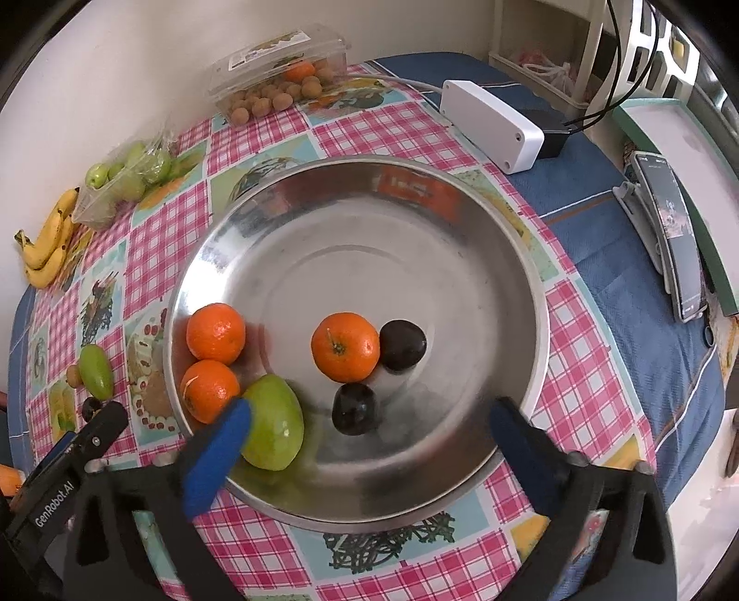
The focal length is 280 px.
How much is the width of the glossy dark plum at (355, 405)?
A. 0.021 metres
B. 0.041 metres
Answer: A
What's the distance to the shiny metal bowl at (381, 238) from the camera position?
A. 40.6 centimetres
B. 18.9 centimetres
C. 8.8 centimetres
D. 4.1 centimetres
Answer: B
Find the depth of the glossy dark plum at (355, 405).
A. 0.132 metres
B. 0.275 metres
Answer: A
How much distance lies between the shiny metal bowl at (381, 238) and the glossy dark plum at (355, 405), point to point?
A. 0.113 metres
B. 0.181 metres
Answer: A
